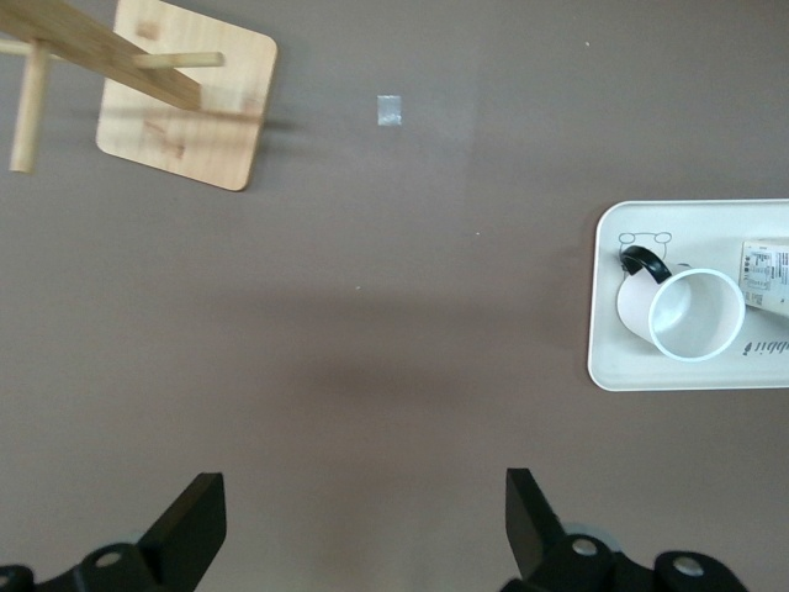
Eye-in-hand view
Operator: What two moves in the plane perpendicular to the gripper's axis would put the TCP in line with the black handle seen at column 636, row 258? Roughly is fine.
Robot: 249 mm to the right; 77 mm up.
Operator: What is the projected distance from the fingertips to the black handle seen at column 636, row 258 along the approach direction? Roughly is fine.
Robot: 321 mm.
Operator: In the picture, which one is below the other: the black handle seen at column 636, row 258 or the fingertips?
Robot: The fingertips.
